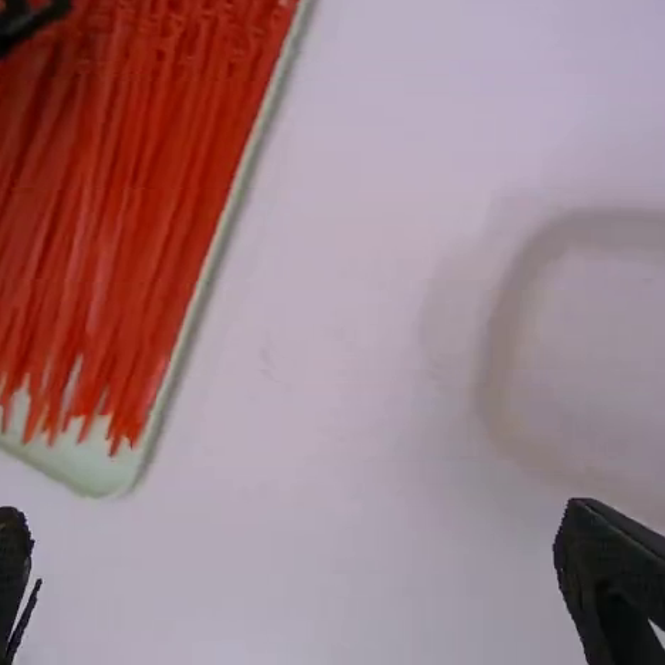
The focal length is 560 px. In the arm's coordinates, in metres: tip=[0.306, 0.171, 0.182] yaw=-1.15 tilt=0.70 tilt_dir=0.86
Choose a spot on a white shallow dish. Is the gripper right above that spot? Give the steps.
White shallow dish: pixel (631, 353)
Where the gripper would land: (434, 461)
Offset right in the image ≈ 0.097 m
Offset up in the image ≈ 0.052 m
Image right, in the arm's axes = (cos(yaw), sin(yaw)) = (cos(-1.15), sin(-1.15)) = (0.408, -0.913)
Image up, in the arm's axes = (-sin(yaw), cos(yaw)) = (0.913, 0.408)
Move = offset right × image right + offset up × image up = 0.097 × (0.408, -0.913) + 0.052 × (0.913, 0.408) = (0.087, -0.067) m
New position = tip + move = (0.306, 0.171) + (0.087, -0.067) = (0.393, 0.104) m
Distance to move = √(0.087² + (-0.067)²) = 0.110 m
Lined up (within 0.02 m)? 0.110 ≥ 0.02, so no
